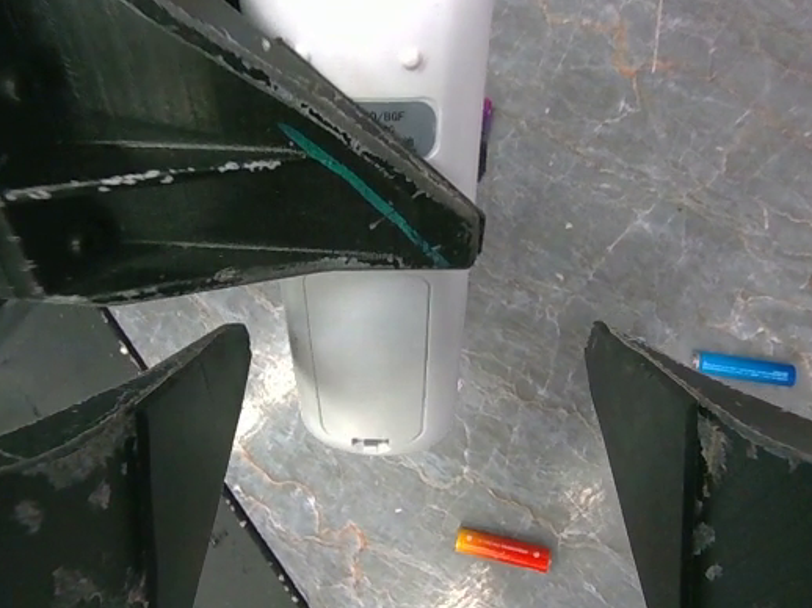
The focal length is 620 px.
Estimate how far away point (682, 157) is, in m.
0.304
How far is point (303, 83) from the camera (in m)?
0.096
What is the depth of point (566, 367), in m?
0.295
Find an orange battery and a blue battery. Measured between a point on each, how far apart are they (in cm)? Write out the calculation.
Orange battery: at (474, 542), depth ≈ 27.9 cm
Blue battery: at (737, 369), depth ≈ 27.3 cm
Difference across the image ≈ 14.3 cm
Depth difference = 27.9 - 27.3 = 0.6 cm
Straight-line distance = √(difference across the image² + depth difference²) = √(14.3² + 0.6²) = 14.3 cm
